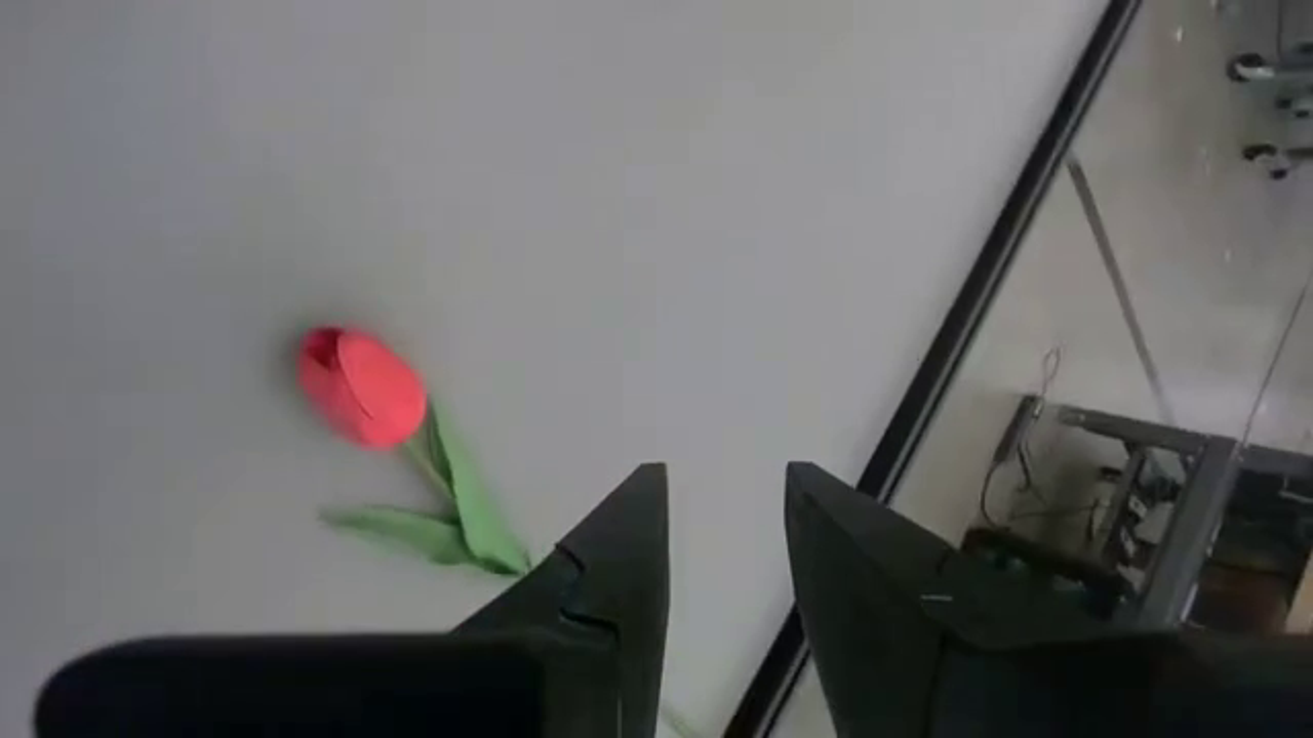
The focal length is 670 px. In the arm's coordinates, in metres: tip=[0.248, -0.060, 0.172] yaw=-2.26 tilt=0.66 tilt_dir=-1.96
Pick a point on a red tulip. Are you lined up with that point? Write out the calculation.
Red tulip: pixel (362, 386)
Where the gripper would land if lowered vertically: (414, 356)
Error right in the image ~ -0.023 m
Error up in the image ~ -0.005 m
Image right, in the arm's axes = (cos(yaw), sin(yaw)) = (cos(-2.26), sin(-2.26)) = (-0.636, -0.772)
Image up, in the arm's axes = (-sin(yaw), cos(yaw)) = (0.772, -0.636)
Move = error right * image right + error up * image up = -0.023 * (-0.636, -0.772) + (-0.005) * (0.772, -0.636) = (0.011, 0.021) m
Target = tip + move = (0.248, -0.060) + (0.011, 0.021) = (0.259, -0.039) m
Distance to move = sqrt(0.011**2 + 0.021**2) = 0.024 m
Lined up (within 0.02 m)? 0.024 >= 0.02, so no
